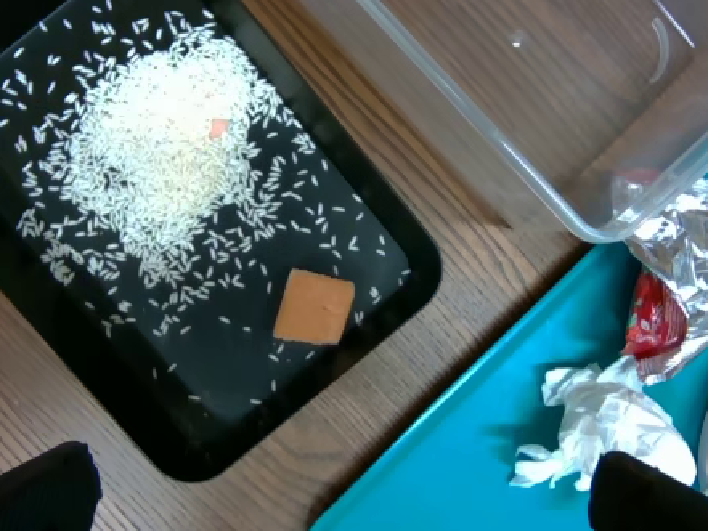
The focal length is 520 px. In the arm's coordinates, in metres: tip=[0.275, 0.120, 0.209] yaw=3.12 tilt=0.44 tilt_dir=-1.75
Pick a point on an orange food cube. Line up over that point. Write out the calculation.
Orange food cube: pixel (317, 302)
Spot straight below the gripper: (317, 340)
Error right in the picture ≈ 0.000 m
Error up in the picture ≈ 0.020 m
Picture right, in the arm's axes = (cos(yaw), sin(yaw)) = (cos(3.12), sin(3.12)) = (-1.000, 0.022)
Picture up, in the arm's axes = (-sin(yaw), cos(yaw)) = (-0.022, -1.000)
Move = error right × picture right + error up × picture up = 0.000 × (-1.000, 0.022) + 0.020 × (-0.022, -1.000) = (0.000, -0.020) m
New position = tip + move = (0.275, 0.120) + (0.000, -0.020) = (0.275, 0.100) m
Length of the move = √(0.000² + (-0.020)²) = 0.02000 m
Lined up before the move (within 0.02 m)? 0.02000 ≥ 0.02, so no
